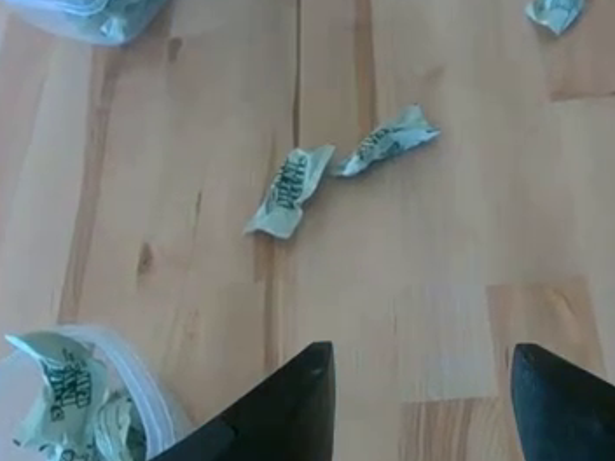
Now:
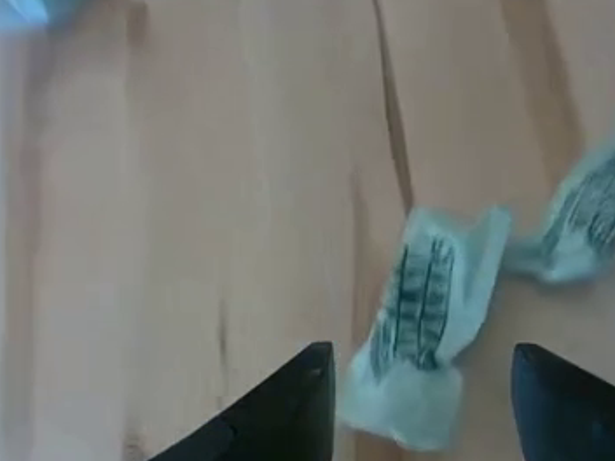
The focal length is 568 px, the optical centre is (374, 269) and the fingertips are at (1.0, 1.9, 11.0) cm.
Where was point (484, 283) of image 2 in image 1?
[317, 173]
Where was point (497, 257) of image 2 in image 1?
[324, 163]
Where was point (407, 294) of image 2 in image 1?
[285, 178]
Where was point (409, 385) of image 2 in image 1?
[280, 213]
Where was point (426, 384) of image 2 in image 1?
[287, 212]
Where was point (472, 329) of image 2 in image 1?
[310, 192]
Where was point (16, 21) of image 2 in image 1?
[104, 41]
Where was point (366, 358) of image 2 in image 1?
[264, 207]
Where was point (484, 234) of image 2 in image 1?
[321, 153]
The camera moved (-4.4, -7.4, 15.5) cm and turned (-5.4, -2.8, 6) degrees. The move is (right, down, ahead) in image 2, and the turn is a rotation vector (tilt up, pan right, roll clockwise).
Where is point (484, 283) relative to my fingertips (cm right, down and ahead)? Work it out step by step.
Match in image 1: (317, 173)
Lens distortion: small
Without the rotation = (317, 173) rotated by (5.4, 2.8, -6) degrees = (331, 123)
Shift in y = 123 - 283 = -160 px
Pixels from centre = 123 - 269 = -146 px
Depth = (focal length * move down - pixels from centre * move ahead) / shift = (568 * (-7.4) - (-146) * 15.5) / (-160) = (-4203.2 - (-2263)) / (-160) = -1940.2 / (-160) = 12.1 cm
Right of the camera = (x - centre x) * depth / focal length = (484 - 374) * 12.1 / 568 = 2.3 cm
Down from the camera = (y - centre y) * depth / focal length = (283 - 269) * 12.1 / 568 = 0.3 cm
From the fingertips = (right, down, depth) - fingertips = (2.3, 0.3, 12.1) - (1.0, 1.9, 11.0) = (1.3, -1.6, 1.1) cm
Would the fingertips close on that exact spot? no
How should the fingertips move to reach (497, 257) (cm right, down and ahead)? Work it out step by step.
Match in image 1: (324, 163)
Lens distortion: small
Without the rotation = (324, 163) rotated by (5.4, 2.8, -6) degrees = (337, 112)
Shift in x = 337 - 497 = -160 px
Pixels from centre = 337 - 374 = -37 px
Depth = (focal length * move right - pixels from centre * move ahead) / shift = (568 * (-4.4) - (-37) * 15.5) / (-160) = (-2499.2 - (-573.5)) / (-160) = -1925.7 / (-160) = 12.0 cm
Right of the camera = (x - centre x) * depth / focal length = (497 - 374) * 12.0 / 568 = 2.6 cm
Down from the camera = (y - centre y) * depth / focal length = (257 - 269) * 12.0 / 568 = -0.3 cm
From the fingertips = (right, down, depth) - fingertips = (2.6, -0.3, 12.0) - (1.0, 1.9, 11.0) = (1.6, -2.2, 1.0) cm
Would the fingertips close on that exact spot? no
